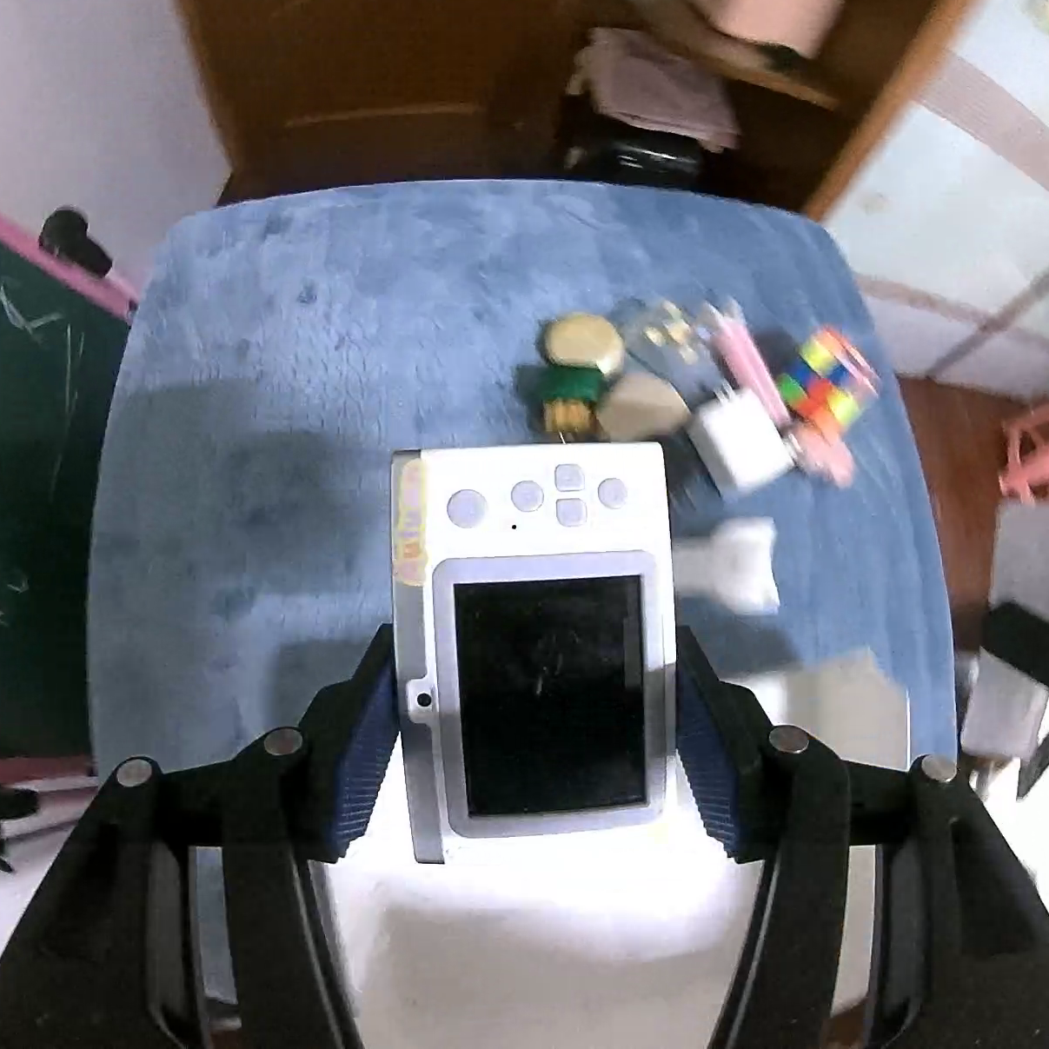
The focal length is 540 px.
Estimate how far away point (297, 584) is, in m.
0.304
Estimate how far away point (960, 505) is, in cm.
117.9
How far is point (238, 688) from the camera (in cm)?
28.1
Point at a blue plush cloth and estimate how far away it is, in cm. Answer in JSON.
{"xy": [309, 336], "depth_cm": 35.0}
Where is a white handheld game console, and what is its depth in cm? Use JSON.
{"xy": [531, 556], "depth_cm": 9.7}
